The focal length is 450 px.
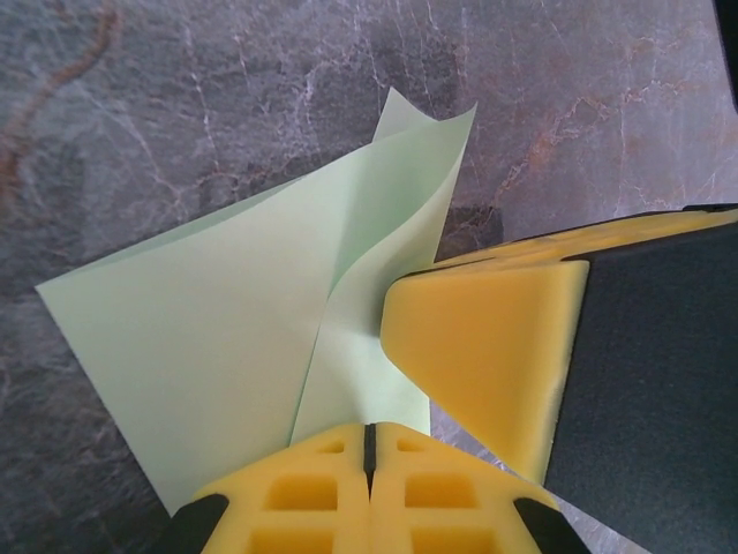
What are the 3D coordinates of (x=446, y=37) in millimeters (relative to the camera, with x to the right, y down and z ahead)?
(19, -54, 101)

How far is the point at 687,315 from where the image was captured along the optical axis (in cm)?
6.1

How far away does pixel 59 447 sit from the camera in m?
0.060

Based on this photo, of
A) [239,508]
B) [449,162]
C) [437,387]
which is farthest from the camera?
[449,162]

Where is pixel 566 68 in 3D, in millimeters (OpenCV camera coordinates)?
(62, -64, 137)

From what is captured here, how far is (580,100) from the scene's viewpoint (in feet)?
0.477

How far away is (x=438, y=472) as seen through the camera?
71 millimetres

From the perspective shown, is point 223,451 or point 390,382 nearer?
point 223,451

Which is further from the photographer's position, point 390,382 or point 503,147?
point 503,147

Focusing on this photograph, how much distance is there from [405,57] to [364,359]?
0.208 ft

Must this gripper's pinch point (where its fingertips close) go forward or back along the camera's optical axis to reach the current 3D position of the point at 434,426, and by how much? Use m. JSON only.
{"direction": "forward", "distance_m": 0.019}

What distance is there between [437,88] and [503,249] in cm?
3.9

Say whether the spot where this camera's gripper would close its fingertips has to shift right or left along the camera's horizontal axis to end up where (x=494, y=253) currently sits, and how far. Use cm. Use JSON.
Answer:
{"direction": "right", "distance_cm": 2.7}

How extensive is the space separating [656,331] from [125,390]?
2.96 inches

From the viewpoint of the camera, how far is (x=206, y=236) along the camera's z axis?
0.231 feet

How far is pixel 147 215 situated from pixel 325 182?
3.2 cm

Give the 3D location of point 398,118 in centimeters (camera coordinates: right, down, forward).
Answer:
(0.7, -3.3, 9.4)

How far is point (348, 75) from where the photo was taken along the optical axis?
8.5cm

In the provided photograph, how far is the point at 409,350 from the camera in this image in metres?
0.086

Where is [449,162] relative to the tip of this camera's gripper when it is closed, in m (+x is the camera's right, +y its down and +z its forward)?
(0.019, -0.062, 0.012)

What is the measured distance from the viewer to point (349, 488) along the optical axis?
66mm

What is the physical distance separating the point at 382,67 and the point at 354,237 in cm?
3.4

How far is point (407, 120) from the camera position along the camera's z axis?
0.315ft

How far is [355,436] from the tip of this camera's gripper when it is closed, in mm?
12

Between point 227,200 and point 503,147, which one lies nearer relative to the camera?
point 227,200

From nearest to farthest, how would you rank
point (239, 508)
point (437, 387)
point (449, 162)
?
point (239, 508), point (437, 387), point (449, 162)
